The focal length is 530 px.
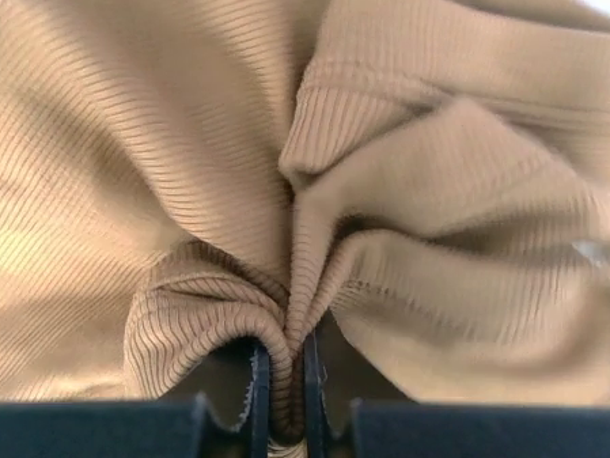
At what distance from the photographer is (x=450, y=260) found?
0.153m

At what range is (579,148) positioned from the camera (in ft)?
0.524

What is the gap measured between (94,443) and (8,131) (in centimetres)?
11.2

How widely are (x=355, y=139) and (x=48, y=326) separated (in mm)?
97

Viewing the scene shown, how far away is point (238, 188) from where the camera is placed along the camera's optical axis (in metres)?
0.128

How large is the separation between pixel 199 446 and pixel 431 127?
0.117 metres

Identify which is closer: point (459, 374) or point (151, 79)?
point (151, 79)

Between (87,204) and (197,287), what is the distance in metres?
0.035

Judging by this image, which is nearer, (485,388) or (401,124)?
(401,124)

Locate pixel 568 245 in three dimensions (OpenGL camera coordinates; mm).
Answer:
(80, -5, -163)

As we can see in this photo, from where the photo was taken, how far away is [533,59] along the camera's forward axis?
14.9cm

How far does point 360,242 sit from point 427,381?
54 mm

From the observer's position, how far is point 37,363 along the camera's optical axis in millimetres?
144

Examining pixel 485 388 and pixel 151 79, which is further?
pixel 485 388

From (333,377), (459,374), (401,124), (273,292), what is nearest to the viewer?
(333,377)

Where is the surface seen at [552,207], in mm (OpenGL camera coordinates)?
(71, 6, -153)

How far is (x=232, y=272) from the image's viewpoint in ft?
0.405

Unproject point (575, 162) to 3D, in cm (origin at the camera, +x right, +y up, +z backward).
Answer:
(8.1, 2.0, -16.1)

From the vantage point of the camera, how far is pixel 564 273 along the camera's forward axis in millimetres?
163

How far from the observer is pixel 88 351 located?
14.4 cm

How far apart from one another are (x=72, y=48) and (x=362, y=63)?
0.226ft

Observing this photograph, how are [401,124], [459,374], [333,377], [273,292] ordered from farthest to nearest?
[459,374] > [401,124] > [273,292] > [333,377]

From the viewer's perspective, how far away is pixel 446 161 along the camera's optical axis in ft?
0.468
